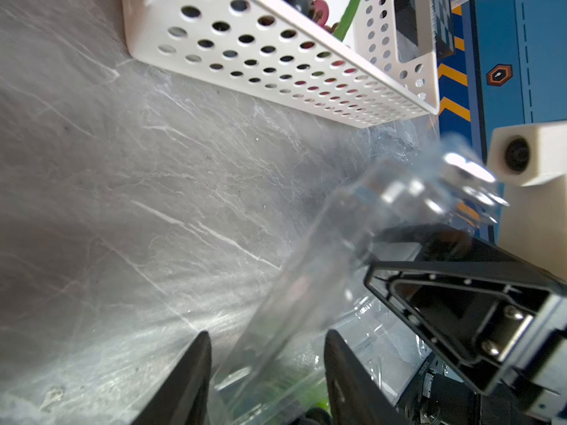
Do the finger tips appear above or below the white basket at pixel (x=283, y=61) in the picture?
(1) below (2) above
(1)
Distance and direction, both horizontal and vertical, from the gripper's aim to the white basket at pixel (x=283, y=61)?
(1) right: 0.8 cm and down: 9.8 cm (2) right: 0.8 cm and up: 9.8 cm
(2)
